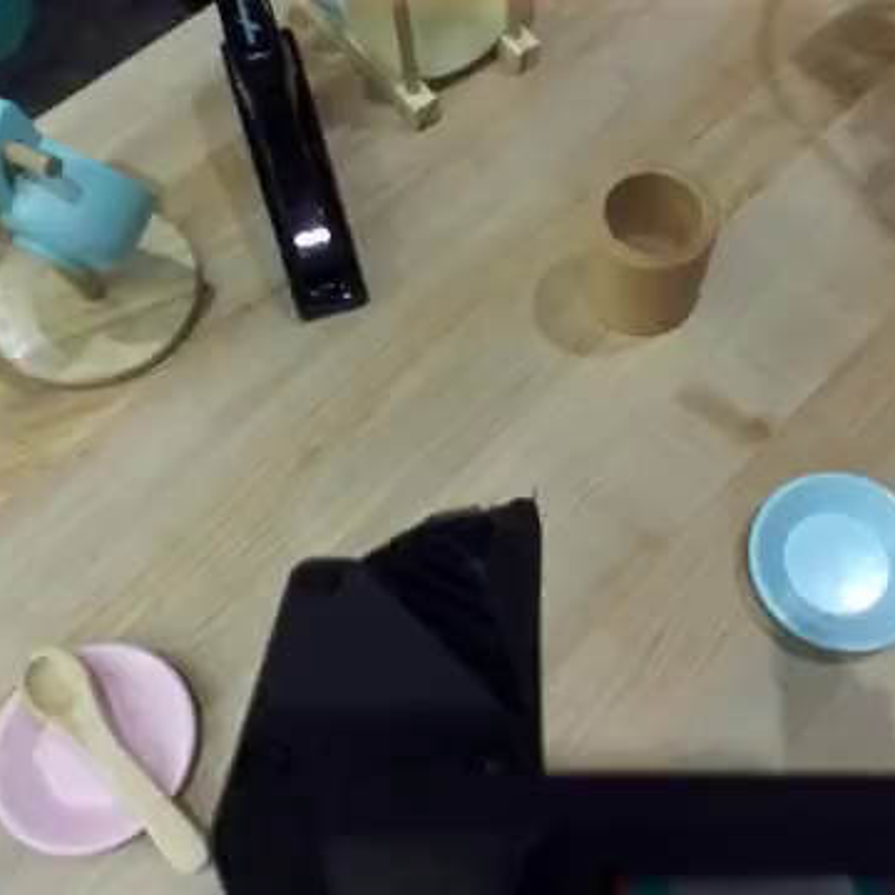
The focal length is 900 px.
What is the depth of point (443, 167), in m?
0.480
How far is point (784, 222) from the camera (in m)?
0.467
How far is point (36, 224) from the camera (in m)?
0.335
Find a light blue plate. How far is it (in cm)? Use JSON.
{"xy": [844, 560], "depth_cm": 39.2}
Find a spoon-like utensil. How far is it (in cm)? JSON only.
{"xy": [103, 747], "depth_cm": 34.4}
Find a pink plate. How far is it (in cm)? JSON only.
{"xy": [26, 779], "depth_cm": 34.9}
